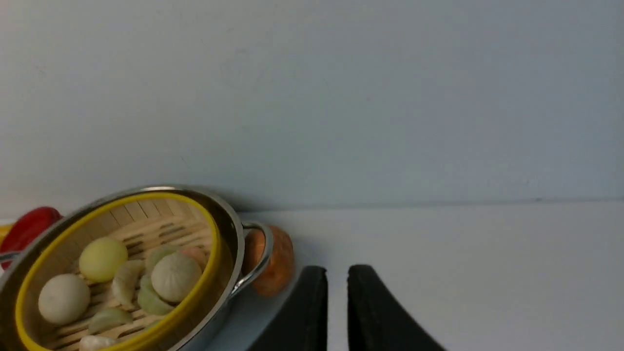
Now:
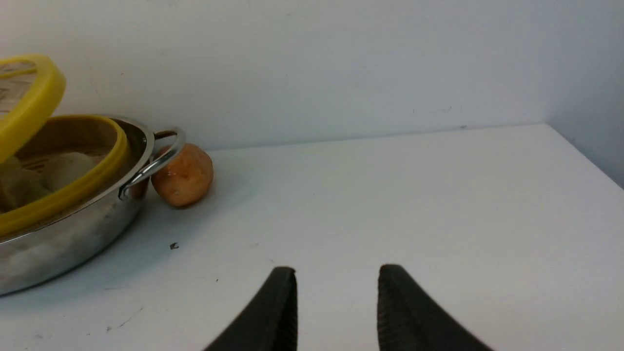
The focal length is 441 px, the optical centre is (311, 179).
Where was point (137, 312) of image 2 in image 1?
out of view
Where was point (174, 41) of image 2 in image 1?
[256, 123]
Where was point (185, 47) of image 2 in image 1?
[266, 128]
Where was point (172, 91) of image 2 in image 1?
[252, 161]
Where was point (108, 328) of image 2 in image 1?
out of view
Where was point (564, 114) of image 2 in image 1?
out of view
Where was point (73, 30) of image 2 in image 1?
[165, 113]
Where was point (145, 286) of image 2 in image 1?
out of view
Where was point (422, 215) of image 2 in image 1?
[488, 329]
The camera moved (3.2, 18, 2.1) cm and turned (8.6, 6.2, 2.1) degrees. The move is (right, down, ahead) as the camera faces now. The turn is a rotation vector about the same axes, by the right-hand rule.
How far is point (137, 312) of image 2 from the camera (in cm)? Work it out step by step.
Same point in image 1: out of view, so can't triangulate
Depth by eye ≈ 34.1 cm
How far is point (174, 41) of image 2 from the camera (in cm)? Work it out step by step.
Same point in image 1: (256, 123)
Lens distortion: small
Corrected for the turn = (256, 123) rotated by (-8.6, -6.2, -2.1) degrees = (206, 192)
Disparity in y = 192 - 41 = 151 px
Pixels from centre = 192 - 179 = 13 px
Depth = (focal length × move down - pixels from centre × move ahead) / disparity = (441 × 18 - 13 × 2.1) / 151 = (7938 - 27.3) / 151 = 7910.7 / 151 = 52.4 cm
